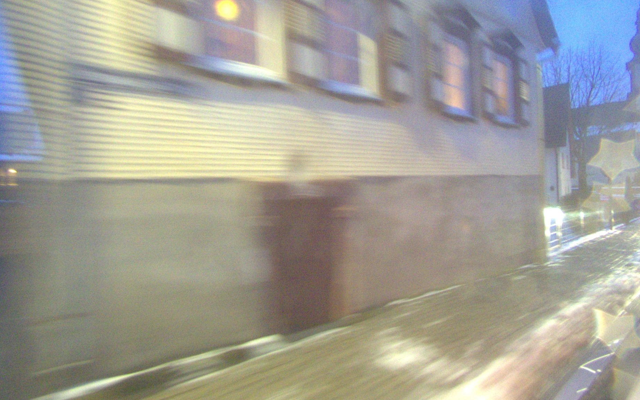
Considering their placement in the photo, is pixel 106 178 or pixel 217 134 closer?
pixel 106 178

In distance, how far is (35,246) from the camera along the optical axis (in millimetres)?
2279

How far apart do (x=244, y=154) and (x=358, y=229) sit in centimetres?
168

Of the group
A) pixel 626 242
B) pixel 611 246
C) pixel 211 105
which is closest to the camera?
pixel 211 105

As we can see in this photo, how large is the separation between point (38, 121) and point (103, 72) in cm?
57

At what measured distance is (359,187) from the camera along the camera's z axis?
4285 mm

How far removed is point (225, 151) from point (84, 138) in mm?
1120

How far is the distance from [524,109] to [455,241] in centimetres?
342

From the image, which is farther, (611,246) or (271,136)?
(611,246)

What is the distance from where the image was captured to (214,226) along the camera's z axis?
10.4ft

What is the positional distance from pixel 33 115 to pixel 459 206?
534cm

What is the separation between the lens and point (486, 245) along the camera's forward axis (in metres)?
6.08

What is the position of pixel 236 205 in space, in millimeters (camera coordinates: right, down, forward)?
(-791, 51, 3278)

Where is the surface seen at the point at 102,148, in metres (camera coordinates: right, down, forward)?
(-1.68, -0.38, 2.65)

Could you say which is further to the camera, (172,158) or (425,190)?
(425,190)

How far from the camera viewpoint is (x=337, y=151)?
4.11 meters

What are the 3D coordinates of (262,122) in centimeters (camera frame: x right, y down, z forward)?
(-59, -76, 351)

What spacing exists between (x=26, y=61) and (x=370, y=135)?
134 inches

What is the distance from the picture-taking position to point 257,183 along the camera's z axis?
3.40 metres

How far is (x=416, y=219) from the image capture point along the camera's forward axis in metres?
4.93

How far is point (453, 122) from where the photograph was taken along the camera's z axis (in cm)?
556

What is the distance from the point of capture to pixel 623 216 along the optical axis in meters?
15.0

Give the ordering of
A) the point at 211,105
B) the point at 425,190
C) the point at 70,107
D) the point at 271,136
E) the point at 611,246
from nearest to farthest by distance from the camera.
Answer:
the point at 70,107, the point at 211,105, the point at 271,136, the point at 425,190, the point at 611,246
